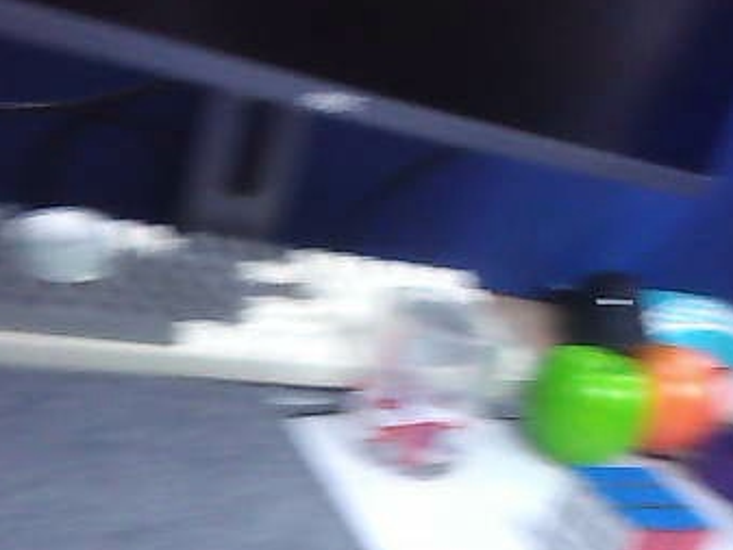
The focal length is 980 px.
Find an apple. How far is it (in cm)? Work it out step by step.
Location: (588, 396)
Edges: (527, 405), (649, 405)
Span in pixels = 649 - 527 = 122 px
Actual span ≈ 7.6 cm
Distance = focal length * actual span / span in pixels = 980 * 7.6 / 122 = 61.0 cm
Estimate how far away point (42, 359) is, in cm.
50.2
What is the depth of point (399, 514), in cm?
52.1
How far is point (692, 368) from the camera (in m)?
0.668
